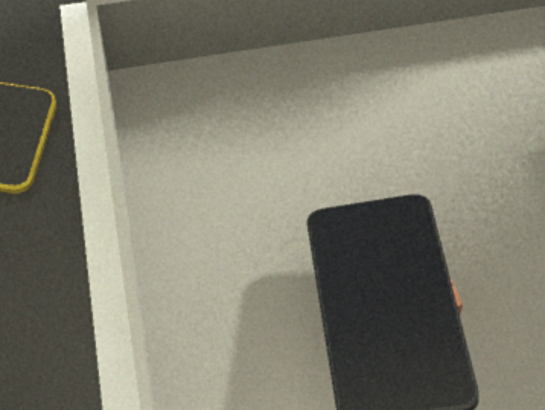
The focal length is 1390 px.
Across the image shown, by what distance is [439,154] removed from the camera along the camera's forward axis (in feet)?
2.92

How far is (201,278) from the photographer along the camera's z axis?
0.85 m

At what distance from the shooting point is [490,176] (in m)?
0.88

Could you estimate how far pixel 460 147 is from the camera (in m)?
0.89

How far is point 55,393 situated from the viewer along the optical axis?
0.81 m

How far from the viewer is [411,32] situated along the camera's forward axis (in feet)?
3.07

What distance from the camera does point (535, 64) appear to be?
0.92 metres
